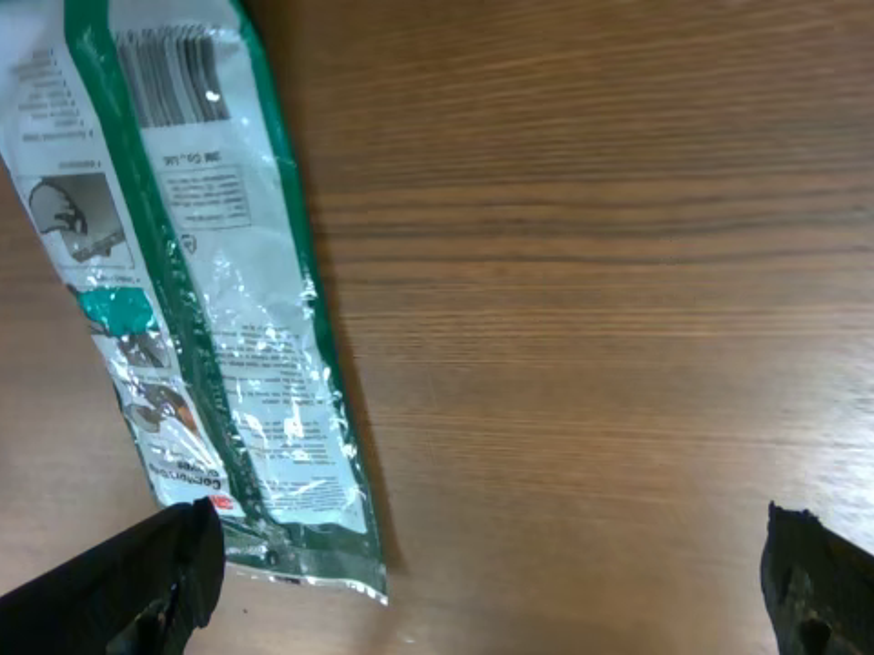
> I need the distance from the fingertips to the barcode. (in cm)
19.6 cm, roughly.
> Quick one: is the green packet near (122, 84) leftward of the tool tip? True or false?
True
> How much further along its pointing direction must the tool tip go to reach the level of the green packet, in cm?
That'd be 15.2 cm.
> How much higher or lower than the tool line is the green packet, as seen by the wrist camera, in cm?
Jog 6.3 cm up.
